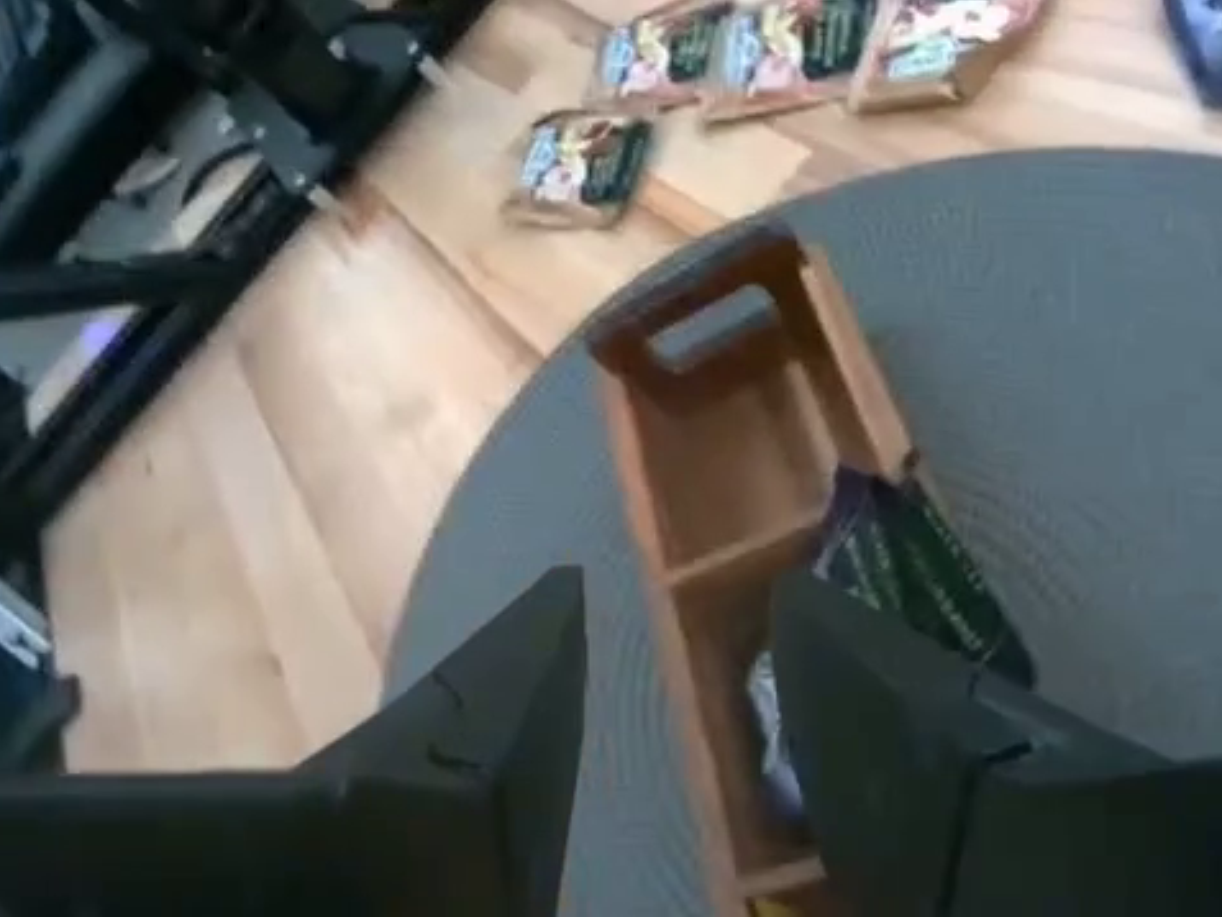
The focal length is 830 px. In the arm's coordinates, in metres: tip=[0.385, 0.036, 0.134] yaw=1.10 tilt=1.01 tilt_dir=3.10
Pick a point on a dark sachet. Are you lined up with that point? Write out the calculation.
Dark sachet: pixel (920, 572)
Where the gripper would land if lowered vertically: (952, 765)
Offset right in the picture ≈ 0.014 m (measured in the arm's xy plane; from this camera angle, the point appears left of the landing spot)
Offset up in the picture ≈ 0.030 m
Picture right, in the arm's axes = (cos(yaw), sin(yaw)) = (cos(1.10), sin(1.10)) = (0.454, 0.891)
Picture up, in the arm's axes = (-sin(yaw), cos(yaw)) = (-0.891, 0.454)
Move = offset right × picture right + offset up × picture up = 0.014 × (0.454, 0.891) + 0.030 × (-0.891, 0.454) = (-0.020, 0.026) m
Goal = tip + move = (0.385, 0.036) + (-0.020, 0.026) = (0.365, 0.062) m
Length of the move = √((-0.020)² + 0.026²) = 0.033 m
Lined up (within 0.02 m)? 0.033 ≥ 0.02, so no
